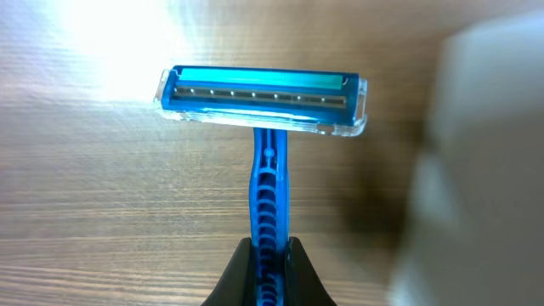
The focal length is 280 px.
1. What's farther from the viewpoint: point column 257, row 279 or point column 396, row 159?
point column 396, row 159
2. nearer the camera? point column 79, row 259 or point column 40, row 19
point column 40, row 19
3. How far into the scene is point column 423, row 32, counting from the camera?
~14.8 centimetres
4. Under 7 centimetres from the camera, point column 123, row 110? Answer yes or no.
no
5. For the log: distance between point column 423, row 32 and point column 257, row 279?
~14.9 centimetres
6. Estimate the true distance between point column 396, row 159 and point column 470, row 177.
~4.9 centimetres
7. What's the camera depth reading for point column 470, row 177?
~17.1 centimetres
